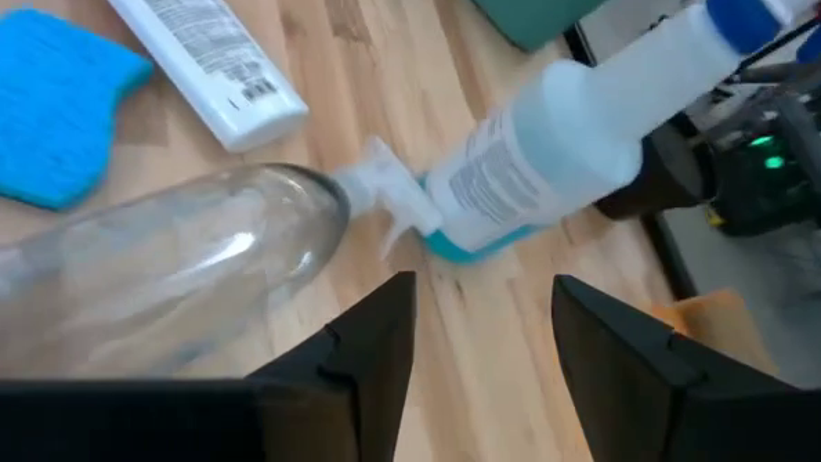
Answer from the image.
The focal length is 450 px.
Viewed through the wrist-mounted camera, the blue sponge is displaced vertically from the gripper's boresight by 0.042 m up.
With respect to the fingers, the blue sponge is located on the left.
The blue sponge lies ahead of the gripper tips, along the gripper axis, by 0.162 m.
